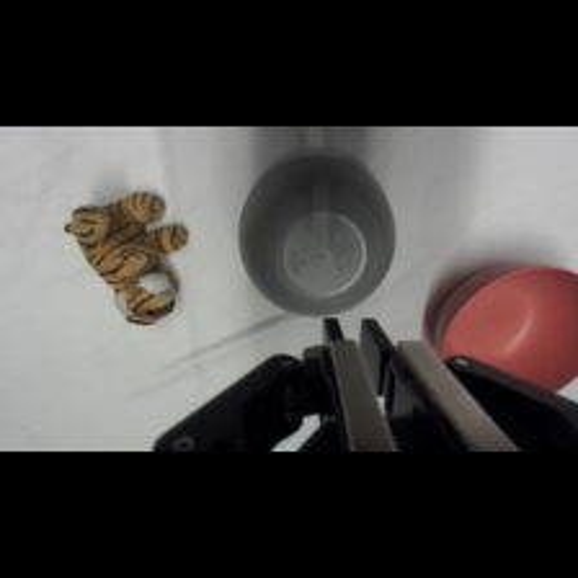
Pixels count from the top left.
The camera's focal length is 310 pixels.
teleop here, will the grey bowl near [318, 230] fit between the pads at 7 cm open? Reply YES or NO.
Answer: NO
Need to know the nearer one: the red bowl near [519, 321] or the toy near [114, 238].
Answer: toy
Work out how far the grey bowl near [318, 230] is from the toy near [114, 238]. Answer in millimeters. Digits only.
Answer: 198
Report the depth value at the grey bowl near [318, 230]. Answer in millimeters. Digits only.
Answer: 293
